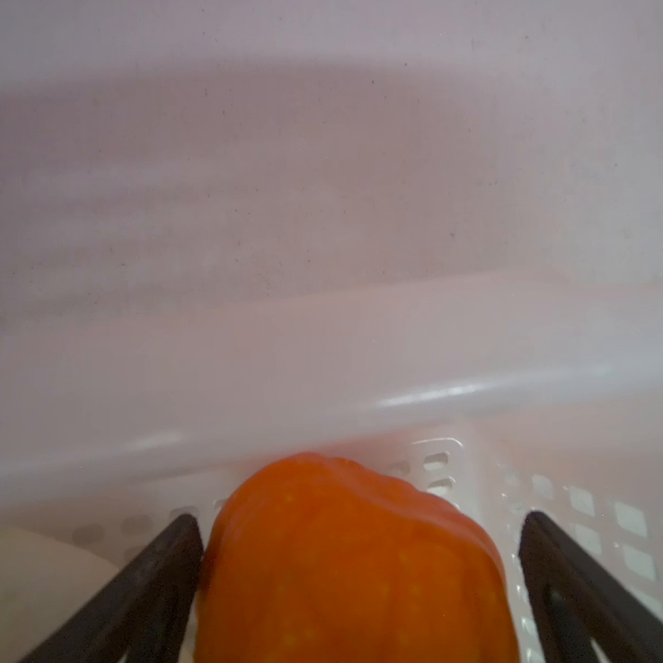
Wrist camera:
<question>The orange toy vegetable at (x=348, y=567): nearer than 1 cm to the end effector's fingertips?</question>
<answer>nope</answer>
